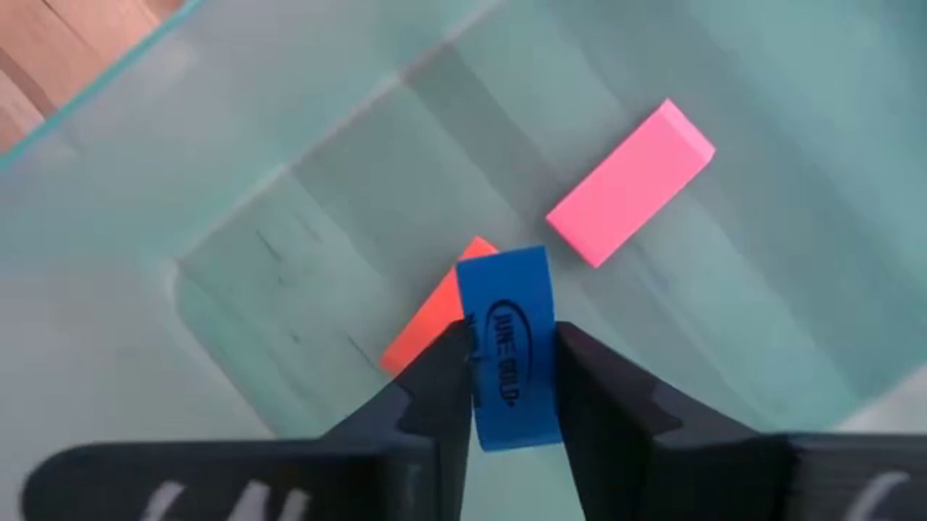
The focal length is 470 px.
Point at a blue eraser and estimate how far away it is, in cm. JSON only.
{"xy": [503, 280], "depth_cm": 10.1}
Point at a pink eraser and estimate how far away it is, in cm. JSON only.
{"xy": [661, 157], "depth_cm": 13.4}
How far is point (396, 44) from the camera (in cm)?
13.9
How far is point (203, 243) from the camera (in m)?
0.145
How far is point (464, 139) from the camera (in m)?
0.141
